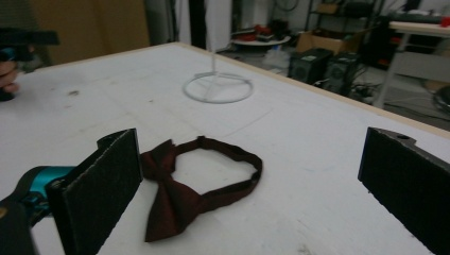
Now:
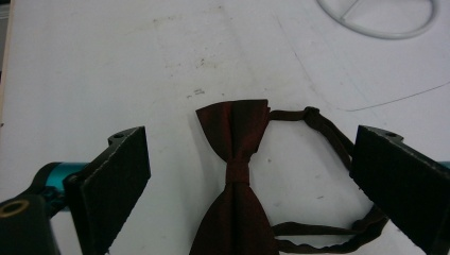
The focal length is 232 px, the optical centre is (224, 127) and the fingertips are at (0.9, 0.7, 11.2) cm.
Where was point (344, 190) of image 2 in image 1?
[238, 171]
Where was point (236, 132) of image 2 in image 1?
[157, 161]
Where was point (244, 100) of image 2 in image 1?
[157, 146]
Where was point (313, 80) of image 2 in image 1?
[199, 129]
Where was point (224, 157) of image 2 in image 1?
[154, 176]
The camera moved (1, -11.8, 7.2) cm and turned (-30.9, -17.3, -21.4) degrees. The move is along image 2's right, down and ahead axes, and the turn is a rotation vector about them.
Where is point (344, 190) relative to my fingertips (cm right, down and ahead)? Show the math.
Match in image 1: (238, 171)
Lens distortion: small
With the camera's turn undone = (238, 171) rotated by (30.9, 17.3, 21.4) degrees = (320, 60)
Disparity in y = 60 - 190 = -130 px
Pixels from centre = 60 - 127 = -67 px
Depth = (focal length × move down - pixels from centre × move ahead) / disparity = (232 × (-11.8) - (-67) × 7.2) / (-130) = (-2737.6 - (-482.4)) / (-130) = -2255.2 / (-130) = 17.3 cm
Right of the camera = (x - centre x) × depth / focal length = (344 - 224) × 17.3 / 232 = 8.9 cm
Down from the camera = (y - centre y) × depth / focal length = (190 - 127) × 17.3 / 232 = 4.7 cm
Offset = (right, down, depth) - fingertips = (8.9, 4.7, 17.3) - (0.9, 0.7, 11.2) = (8.0, 4.0, 6.1) cm
Between the fingers? no
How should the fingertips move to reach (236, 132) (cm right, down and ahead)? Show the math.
Match in image 1: (157, 161)
Lens distortion: small
With the camera's turn undone = (157, 161) rotated by (30.9, 17.3, 21.4) degrees = (243, 18)
Disparity in y = 18 - 132 = -114 px
Pixels from centre = 18 - 127 = -109 px
Depth = (focal length × move down - pixels from centre × move ahead) / disparity = (232 × (-11.8) - (-109) × 7.2) / (-114) = (-2737.6 - (-784.8)) / (-114) = -1952.8 / (-114) = 17.1 cm
Right of the camera = (x - centre x) × depth / focal length = (236 - 224) × 17.1 / 232 = 0.9 cm
Down from the camera = (y - centre y) × depth / focal length = (132 - 127) × 17.1 / 232 = 0.4 cm
Offset = (right, down, depth) - fingertips = (0.9, 0.4, 17.1) - (0.9, 0.7, 11.2) = (0.0, -0.3, 5.9) cm
Between the fingers? no
